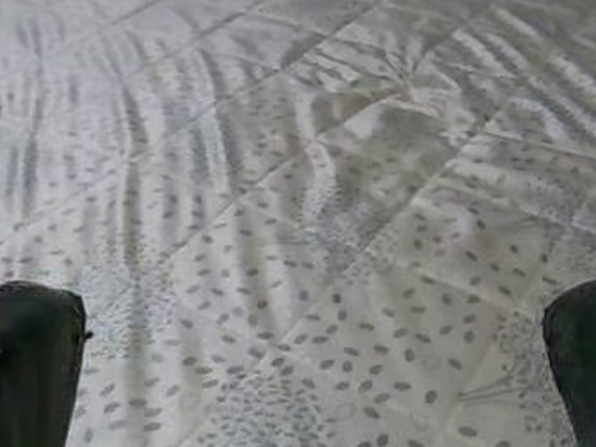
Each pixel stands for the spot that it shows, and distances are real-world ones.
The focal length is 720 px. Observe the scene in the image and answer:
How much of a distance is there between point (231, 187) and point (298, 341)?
0.485ft

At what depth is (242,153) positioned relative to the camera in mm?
526

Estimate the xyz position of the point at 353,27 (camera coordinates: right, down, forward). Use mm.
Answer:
(54, -191, 723)

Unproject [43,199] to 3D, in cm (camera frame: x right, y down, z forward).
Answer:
(-16.7, -1.5, 46.9)

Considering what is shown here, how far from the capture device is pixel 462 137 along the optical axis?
56.0cm

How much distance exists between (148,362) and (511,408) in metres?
0.181

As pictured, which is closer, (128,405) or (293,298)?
(128,405)

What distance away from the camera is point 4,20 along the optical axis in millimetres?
703

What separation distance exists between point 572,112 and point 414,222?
215mm

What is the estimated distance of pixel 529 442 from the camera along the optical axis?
335 mm

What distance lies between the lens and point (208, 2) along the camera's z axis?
75.9 cm

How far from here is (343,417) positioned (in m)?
0.340

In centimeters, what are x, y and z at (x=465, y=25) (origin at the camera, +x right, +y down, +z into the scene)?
(16.5, -19.4, 73.4)

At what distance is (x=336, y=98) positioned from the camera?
0.602 metres

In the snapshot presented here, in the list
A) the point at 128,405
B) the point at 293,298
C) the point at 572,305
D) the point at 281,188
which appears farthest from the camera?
the point at 281,188

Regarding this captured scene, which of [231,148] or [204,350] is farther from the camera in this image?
[231,148]

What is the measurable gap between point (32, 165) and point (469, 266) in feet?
0.994

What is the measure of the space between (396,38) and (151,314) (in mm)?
424

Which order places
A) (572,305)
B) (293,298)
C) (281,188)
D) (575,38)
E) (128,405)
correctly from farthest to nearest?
1. (575,38)
2. (281,188)
3. (293,298)
4. (128,405)
5. (572,305)

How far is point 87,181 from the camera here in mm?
488

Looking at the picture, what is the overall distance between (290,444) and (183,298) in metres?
0.112

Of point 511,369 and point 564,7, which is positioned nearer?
point 511,369

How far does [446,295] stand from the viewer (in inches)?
16.31
